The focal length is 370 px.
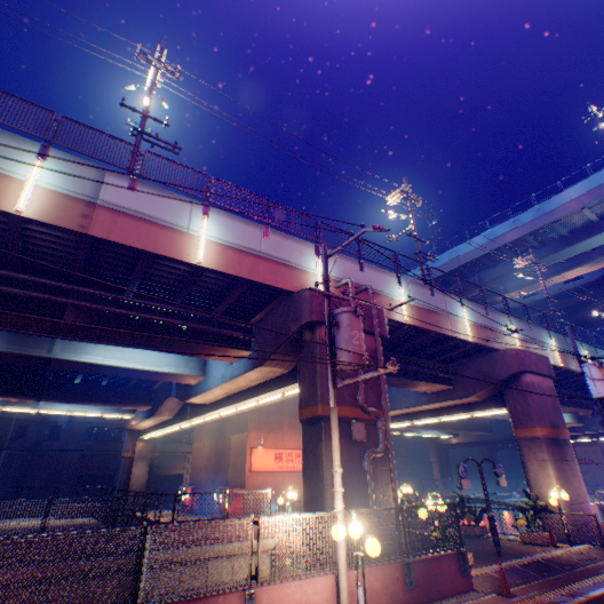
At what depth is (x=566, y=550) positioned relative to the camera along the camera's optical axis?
15.2 metres

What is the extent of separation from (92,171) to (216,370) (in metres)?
11.1

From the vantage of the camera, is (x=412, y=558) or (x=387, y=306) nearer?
(x=412, y=558)

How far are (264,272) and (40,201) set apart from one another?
23.5 ft

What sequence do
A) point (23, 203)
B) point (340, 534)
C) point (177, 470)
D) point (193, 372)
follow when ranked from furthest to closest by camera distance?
point (177, 470), point (193, 372), point (23, 203), point (340, 534)

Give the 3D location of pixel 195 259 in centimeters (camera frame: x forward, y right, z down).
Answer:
(1215, -360, -146)

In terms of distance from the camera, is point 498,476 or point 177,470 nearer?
point 498,476

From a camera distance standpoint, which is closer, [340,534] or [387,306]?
[340,534]

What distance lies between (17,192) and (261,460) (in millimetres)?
24143

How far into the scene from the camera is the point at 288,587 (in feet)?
26.8

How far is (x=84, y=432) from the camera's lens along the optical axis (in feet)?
141

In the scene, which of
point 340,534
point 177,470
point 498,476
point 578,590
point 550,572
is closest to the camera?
point 340,534

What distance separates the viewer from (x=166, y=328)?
14.3m

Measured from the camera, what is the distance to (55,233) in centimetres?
1077

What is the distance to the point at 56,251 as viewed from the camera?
38.1ft

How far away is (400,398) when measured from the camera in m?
26.4

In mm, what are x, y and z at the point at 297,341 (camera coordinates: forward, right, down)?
(14118, -165, 1487)

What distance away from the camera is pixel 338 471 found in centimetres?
953

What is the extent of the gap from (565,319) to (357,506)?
62.3m

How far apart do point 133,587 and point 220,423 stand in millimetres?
27608

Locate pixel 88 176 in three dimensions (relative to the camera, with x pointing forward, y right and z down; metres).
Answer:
(10.99, -6.59, -3.88)

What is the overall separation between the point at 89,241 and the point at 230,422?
23851 mm

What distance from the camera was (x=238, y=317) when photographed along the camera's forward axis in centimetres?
1633
